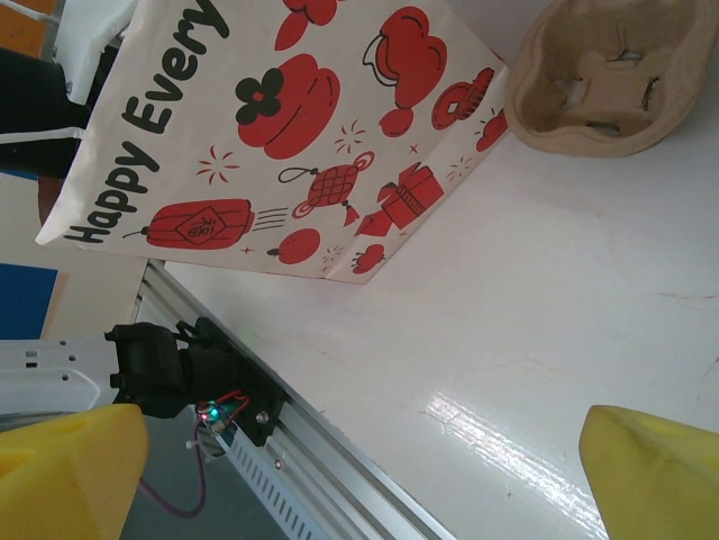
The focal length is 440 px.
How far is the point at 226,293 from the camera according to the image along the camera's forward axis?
0.57 meters

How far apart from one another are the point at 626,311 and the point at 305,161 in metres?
0.22

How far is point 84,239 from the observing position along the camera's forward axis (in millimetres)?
217

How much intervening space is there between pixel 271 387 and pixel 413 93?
1.105ft

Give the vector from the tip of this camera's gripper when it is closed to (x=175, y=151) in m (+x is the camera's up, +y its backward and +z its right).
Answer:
(0.090, -0.113, -0.087)

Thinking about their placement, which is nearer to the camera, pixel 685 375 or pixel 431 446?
pixel 685 375

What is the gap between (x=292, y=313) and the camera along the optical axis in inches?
18.95

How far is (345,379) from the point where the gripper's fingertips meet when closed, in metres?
0.33

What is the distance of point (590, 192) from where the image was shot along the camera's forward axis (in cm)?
29.5

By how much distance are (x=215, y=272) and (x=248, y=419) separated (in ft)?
0.68

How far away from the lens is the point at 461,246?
355 millimetres

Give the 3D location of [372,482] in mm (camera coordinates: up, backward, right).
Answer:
(-184, -381, 13)

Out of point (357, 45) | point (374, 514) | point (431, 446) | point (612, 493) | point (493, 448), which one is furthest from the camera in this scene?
point (374, 514)

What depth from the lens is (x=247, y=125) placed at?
21.8 centimetres

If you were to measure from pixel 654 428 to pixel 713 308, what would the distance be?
0.22 m

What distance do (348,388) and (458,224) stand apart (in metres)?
0.18

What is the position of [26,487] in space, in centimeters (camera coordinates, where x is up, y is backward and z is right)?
(-3.1, -6.3, -4.8)

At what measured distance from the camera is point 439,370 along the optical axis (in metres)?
0.35

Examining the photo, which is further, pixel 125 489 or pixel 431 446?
pixel 431 446

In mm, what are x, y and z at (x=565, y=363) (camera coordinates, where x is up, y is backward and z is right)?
(-62, -291, 138)

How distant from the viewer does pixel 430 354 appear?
0.36 m

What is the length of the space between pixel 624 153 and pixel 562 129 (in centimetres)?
3.9

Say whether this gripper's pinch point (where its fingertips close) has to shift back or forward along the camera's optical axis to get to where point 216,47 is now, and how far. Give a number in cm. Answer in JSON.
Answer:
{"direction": "forward", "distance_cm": 9.0}

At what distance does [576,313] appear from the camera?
291 millimetres

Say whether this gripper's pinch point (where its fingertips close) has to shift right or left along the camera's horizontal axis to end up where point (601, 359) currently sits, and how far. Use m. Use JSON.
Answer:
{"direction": "right", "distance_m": 0.153}

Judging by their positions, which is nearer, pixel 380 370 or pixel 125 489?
pixel 125 489

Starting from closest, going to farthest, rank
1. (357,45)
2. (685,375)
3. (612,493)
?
(612,493), (357,45), (685,375)
